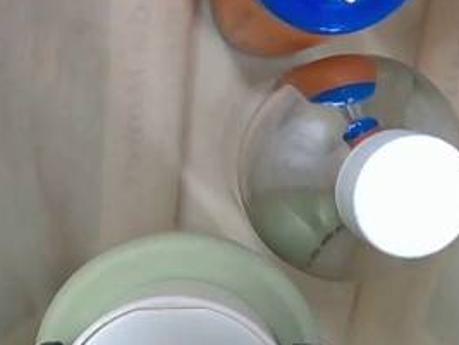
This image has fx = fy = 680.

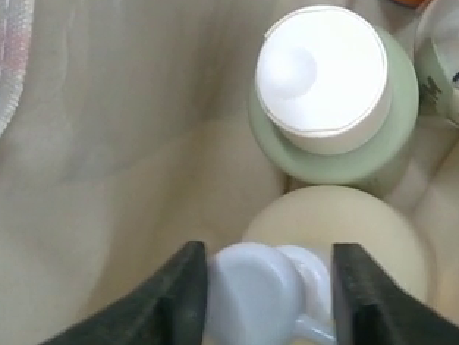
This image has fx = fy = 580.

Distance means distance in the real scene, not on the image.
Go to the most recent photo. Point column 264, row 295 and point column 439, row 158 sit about 22.7 cm from each other.
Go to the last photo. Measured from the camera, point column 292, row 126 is 20.4 cm away.
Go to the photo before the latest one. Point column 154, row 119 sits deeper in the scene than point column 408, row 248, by 11.9 cm.
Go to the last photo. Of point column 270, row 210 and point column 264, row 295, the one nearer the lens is point column 264, row 295.
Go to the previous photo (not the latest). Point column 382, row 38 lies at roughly 31.5 cm from the camera.
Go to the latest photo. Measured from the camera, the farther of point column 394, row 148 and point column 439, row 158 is point column 439, row 158.
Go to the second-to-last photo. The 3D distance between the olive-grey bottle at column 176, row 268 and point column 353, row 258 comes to 8.3 cm.
